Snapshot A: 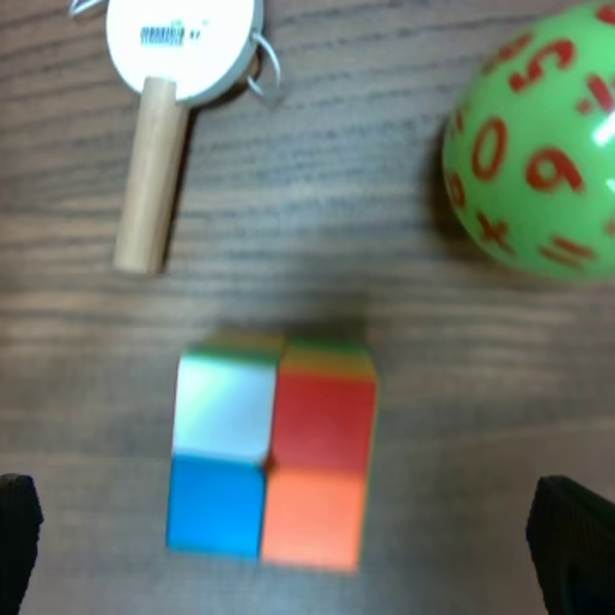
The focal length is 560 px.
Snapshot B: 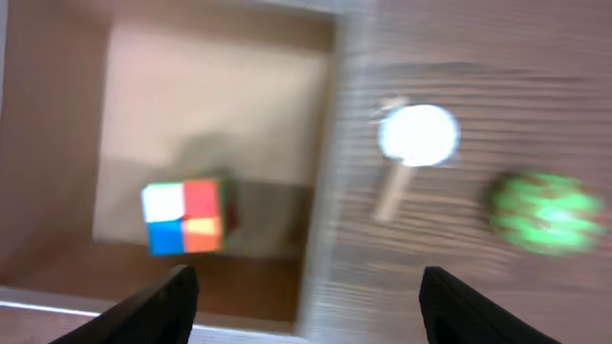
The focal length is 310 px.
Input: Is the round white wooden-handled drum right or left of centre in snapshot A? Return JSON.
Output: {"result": "left"}
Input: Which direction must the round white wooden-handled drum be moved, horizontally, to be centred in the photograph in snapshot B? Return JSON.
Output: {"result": "left"}
